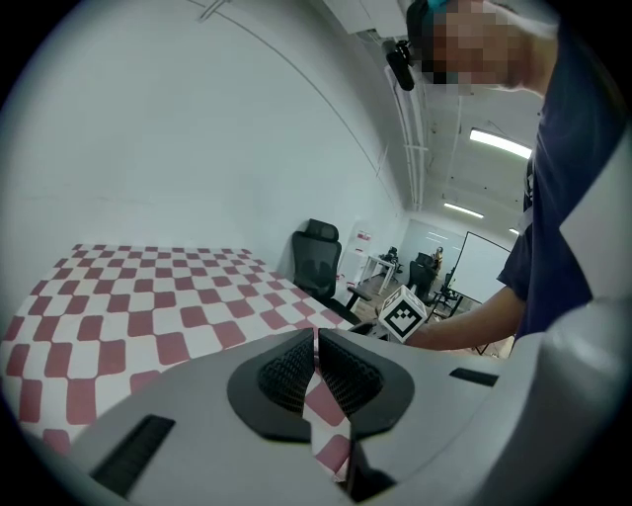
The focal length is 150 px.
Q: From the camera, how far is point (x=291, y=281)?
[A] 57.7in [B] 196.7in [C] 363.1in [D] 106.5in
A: [A] 57.7in
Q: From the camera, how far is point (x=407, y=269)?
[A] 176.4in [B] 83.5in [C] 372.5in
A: [A] 176.4in
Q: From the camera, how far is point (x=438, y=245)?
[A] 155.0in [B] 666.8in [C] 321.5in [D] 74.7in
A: [A] 155.0in
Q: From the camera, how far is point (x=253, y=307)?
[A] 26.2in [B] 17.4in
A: [B] 17.4in
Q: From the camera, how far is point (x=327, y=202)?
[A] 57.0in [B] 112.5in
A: [A] 57.0in
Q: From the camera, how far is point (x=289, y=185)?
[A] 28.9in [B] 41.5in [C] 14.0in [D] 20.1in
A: [B] 41.5in
